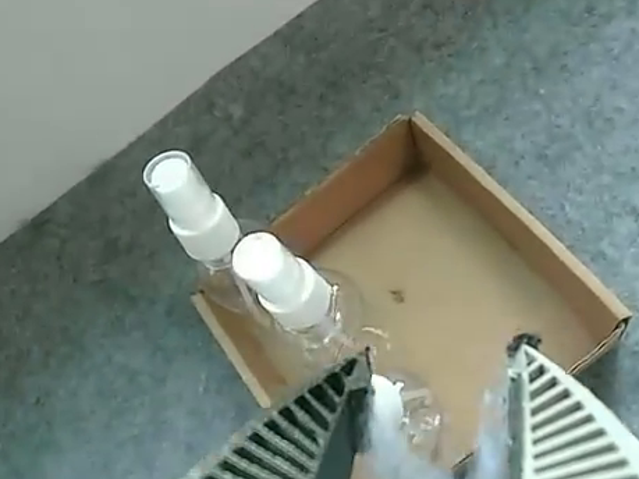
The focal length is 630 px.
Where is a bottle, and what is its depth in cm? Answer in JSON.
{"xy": [202, 224], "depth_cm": 23.3}
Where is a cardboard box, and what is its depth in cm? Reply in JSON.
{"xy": [457, 270], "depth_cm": 33.5}
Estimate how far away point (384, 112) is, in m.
0.384
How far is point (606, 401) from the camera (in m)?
0.297
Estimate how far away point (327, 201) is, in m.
0.338
